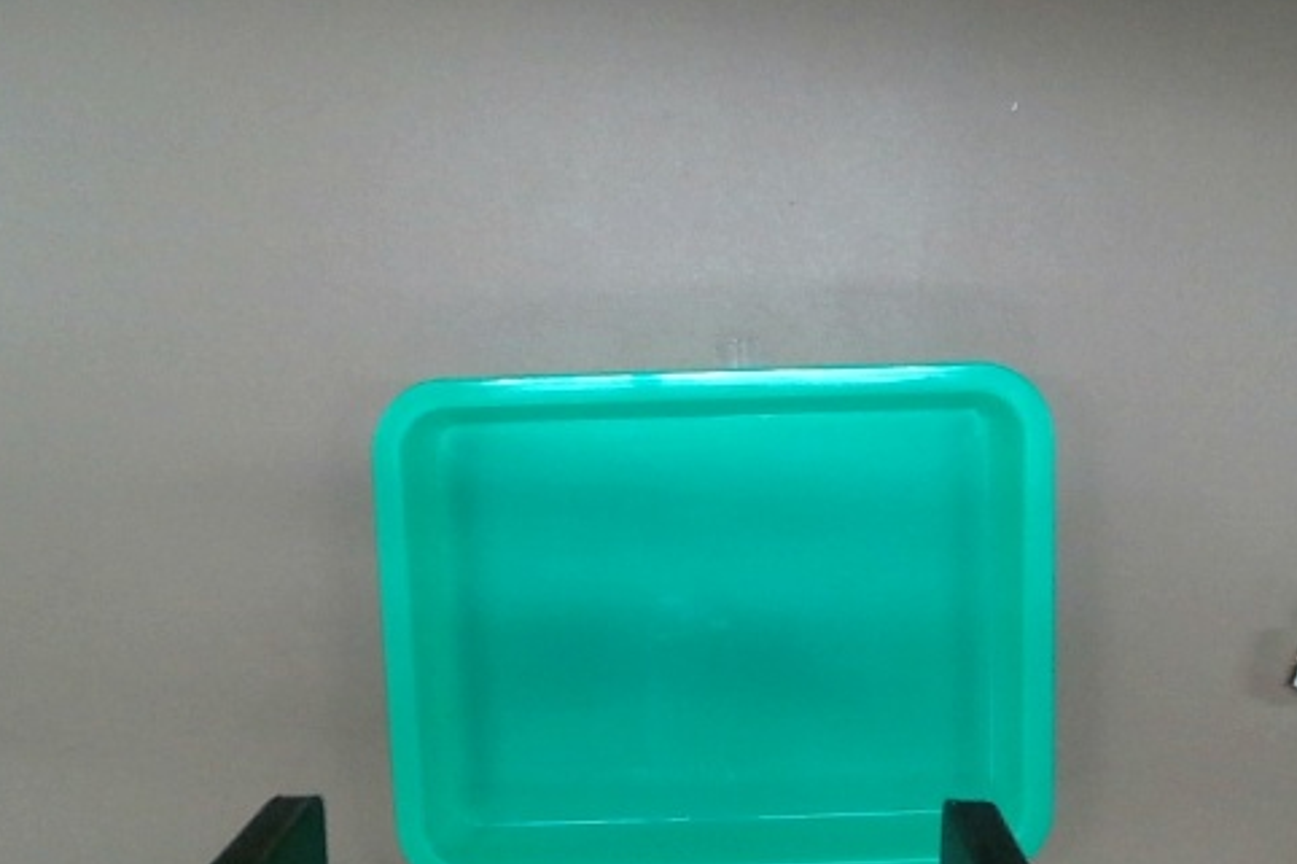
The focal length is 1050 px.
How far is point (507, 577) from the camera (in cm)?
54.4
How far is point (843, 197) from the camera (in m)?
0.53
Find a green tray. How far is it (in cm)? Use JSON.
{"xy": [722, 620], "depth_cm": 54.7}
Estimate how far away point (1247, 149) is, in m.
0.53
